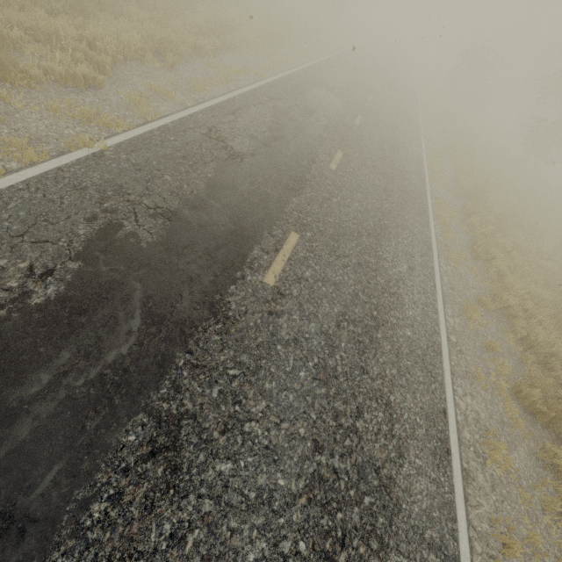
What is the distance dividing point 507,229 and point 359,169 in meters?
7.34

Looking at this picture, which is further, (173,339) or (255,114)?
(255,114)

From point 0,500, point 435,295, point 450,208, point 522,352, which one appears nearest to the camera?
point 0,500

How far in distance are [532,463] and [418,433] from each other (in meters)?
2.74

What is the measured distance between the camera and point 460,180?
39.7 ft

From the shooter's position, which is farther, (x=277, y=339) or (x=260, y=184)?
(x=260, y=184)

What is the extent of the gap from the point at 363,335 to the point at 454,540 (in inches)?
104

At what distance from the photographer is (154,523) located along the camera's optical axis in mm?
2309

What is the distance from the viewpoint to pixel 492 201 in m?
13.7

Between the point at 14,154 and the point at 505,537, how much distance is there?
873 cm

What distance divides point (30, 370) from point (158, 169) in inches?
145

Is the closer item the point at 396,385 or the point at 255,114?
the point at 396,385

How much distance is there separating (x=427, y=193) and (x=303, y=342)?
29.9ft

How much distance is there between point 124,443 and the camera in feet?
8.29

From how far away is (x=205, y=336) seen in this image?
3.43 meters

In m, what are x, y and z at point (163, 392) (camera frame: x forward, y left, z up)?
(2.90, 1.21, -1.15)

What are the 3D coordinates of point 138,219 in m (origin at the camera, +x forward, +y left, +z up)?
(4.11, 2.09, 0.91)

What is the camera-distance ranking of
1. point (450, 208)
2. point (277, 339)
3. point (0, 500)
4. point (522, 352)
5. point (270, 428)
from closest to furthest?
point (0, 500) < point (270, 428) < point (277, 339) < point (522, 352) < point (450, 208)

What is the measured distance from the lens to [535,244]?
443 inches

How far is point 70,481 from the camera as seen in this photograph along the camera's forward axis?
7.39 feet

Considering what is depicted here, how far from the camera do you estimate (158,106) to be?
6.51m

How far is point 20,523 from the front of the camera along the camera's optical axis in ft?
6.66

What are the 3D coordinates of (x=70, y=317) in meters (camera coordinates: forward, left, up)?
(2.97, 2.22, -0.38)
